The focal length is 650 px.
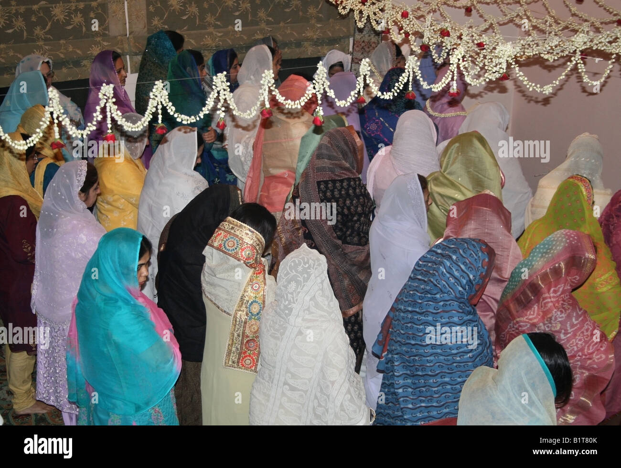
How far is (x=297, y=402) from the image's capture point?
2506 mm

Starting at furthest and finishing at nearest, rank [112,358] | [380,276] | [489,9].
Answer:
[489,9], [380,276], [112,358]

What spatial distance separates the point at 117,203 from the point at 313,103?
1.43 metres

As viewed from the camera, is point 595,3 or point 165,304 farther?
point 595,3

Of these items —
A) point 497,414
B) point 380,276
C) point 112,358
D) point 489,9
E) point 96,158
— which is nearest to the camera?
point 497,414

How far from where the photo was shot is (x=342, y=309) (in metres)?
3.34

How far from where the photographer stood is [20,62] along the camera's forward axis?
4.93 m

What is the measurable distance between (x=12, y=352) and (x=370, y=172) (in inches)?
93.3

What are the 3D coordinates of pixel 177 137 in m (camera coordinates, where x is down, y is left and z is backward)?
(-0.58, 0.80, -3.91)

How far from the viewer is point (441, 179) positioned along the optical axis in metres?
3.79

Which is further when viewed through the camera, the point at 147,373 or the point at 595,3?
the point at 595,3

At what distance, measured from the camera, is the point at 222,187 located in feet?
10.6

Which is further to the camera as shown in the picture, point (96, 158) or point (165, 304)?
point (96, 158)

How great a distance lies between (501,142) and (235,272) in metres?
2.44

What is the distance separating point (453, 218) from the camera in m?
3.40

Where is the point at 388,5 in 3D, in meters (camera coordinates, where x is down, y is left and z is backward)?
(-1.56, -0.53, -4.43)

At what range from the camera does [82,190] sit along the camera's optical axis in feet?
11.4

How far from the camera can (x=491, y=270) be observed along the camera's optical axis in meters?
2.70

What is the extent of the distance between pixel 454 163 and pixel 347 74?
1215 millimetres

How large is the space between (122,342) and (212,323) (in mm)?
401

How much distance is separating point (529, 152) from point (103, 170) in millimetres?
3525

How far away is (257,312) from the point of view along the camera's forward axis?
9.09ft

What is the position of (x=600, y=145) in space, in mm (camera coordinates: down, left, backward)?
(-563, -1847, -4133)
